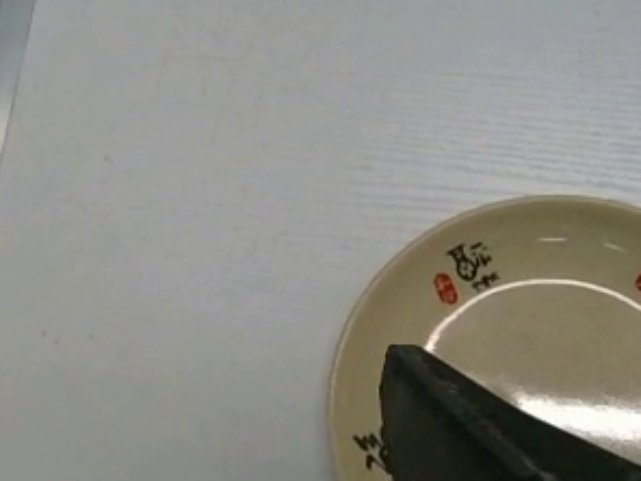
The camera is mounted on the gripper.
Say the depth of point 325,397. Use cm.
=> Looks like 32.7 centimeters.
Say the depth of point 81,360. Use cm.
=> Looks like 34.6 centimeters.
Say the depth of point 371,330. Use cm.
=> Looks like 31.7 centimeters.
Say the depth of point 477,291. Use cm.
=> Looks like 32.1 centimeters.
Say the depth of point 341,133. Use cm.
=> Looks like 34.7 centimeters.
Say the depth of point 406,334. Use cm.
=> Looks like 32.1 centimeters.
